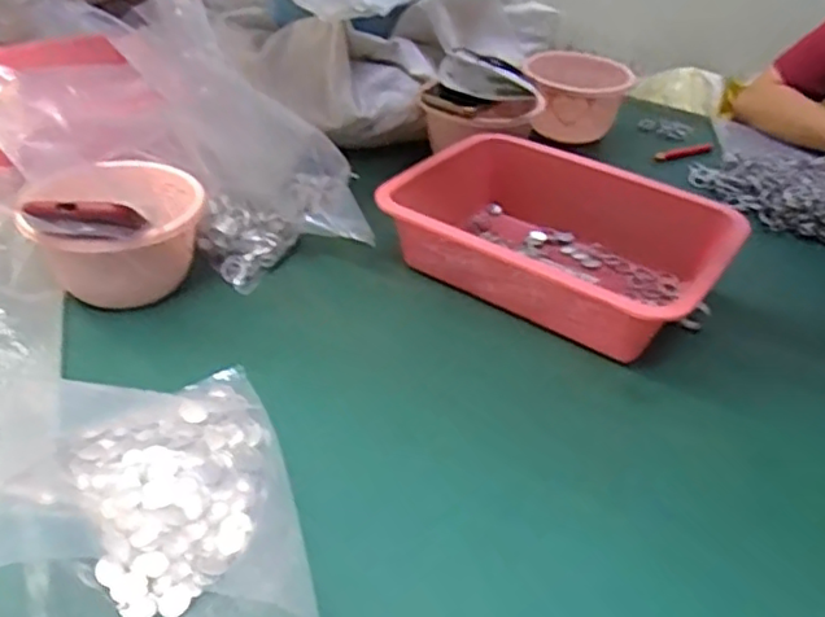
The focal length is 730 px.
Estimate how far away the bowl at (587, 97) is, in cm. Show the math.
Endpoints: (527, 76), (635, 76)
Physical size ≈ 14.6 cm
Apparent size = 635 − 527 = 108 px
Distance from the camera = focal length × physical size ÷ apparent size = 730 × 14.6 ÷ 108 = 98.7 cm
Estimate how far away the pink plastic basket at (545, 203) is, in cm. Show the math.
Endpoints: (409, 168), (704, 299)
Physical size ≈ 32.0 cm
Apparent size = √((704 − 409)² + (299 − 168)²) = 323 px
Distance from the camera = focal length × physical size ÷ apparent size = 730 × 32.0 ÷ 323 = 72.3 cm
